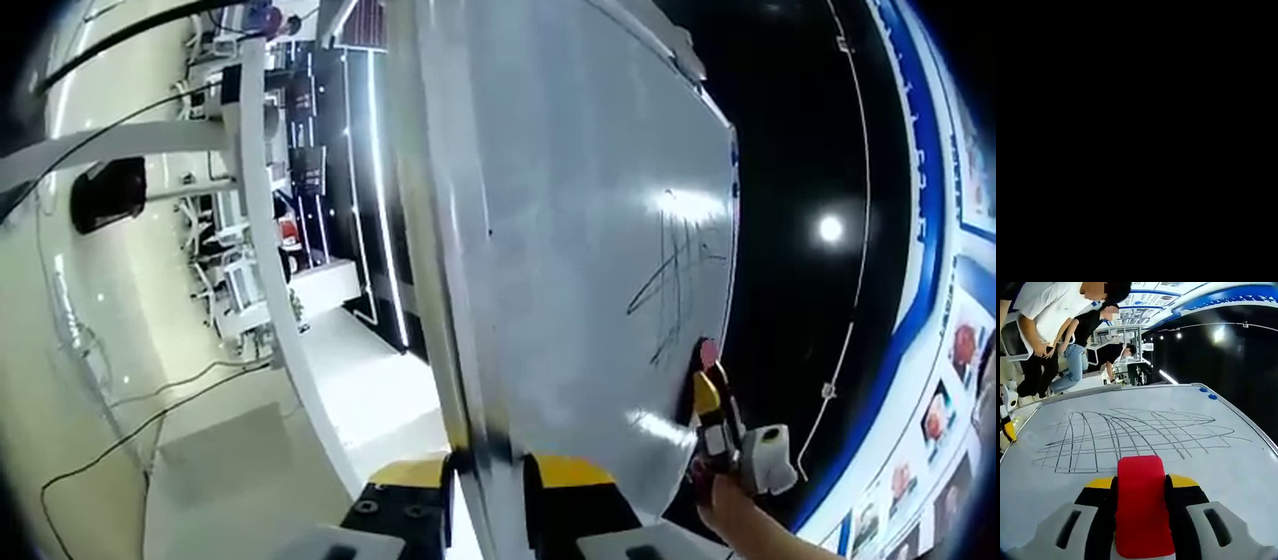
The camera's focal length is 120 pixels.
less depth (pixel (1101, 336) vs the red eraser seen at (1140, 505)) ... the red eraser seen at (1140, 505)
pixel (1119, 419) to the red eraser seen at (1140, 505) dist ... 166 mm
pixel (1074, 416) vs pixel (1147, 374) nearer camera ... pixel (1074, 416)
pixel (1058, 457) depth ... 156 mm
pixel (1204, 392) z distance from camera ... 333 mm
pixel (1213, 356)/pixel (1119, 419) farther from lens ... pixel (1213, 356)
estimated 3D distance, pixel (1074, 416) to pixel (1147, 374) ... 5011 mm
